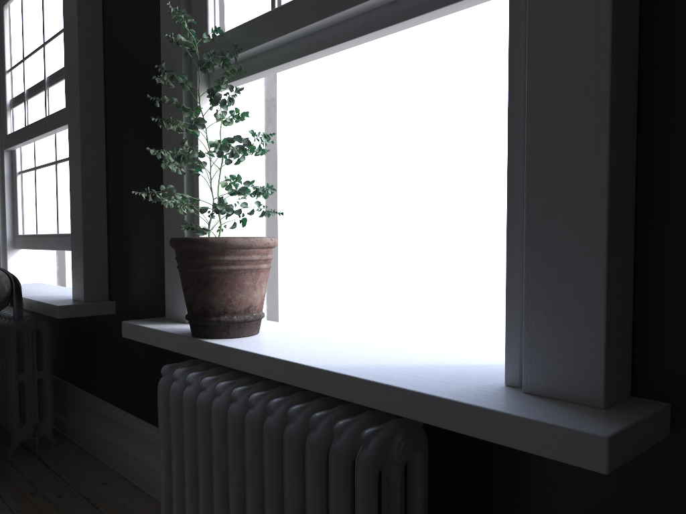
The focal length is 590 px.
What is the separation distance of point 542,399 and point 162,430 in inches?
52.1

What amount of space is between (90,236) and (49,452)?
1.34 meters

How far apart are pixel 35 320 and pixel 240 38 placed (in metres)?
2.28

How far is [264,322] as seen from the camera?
7.83 ft

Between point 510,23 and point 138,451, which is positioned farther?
point 138,451

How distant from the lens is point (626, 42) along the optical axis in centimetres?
118

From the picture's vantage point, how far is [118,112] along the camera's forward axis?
10.2ft

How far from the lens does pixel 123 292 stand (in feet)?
10.3

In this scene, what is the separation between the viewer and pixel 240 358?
1815mm

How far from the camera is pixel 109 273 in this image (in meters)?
3.27

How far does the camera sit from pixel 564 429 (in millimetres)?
1061

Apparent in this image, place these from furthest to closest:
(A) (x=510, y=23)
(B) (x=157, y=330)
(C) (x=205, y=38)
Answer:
1. (B) (x=157, y=330)
2. (C) (x=205, y=38)
3. (A) (x=510, y=23)

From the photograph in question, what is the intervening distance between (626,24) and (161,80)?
4.95ft

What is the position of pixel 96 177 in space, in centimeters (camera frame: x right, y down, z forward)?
(-133, -49, 320)

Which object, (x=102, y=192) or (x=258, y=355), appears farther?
(x=102, y=192)

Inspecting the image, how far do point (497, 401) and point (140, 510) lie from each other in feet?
6.98

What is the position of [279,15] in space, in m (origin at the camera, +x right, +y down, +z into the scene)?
(-0.20, -0.82, 1.91)

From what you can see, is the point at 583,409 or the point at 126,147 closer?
the point at 583,409

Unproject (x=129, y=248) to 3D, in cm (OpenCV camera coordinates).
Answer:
(-110, -10, 307)

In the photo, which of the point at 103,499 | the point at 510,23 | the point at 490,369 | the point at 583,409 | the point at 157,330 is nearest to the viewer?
the point at 583,409

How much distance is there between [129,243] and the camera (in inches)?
121

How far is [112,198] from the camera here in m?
3.20

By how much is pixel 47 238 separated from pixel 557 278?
11.5ft
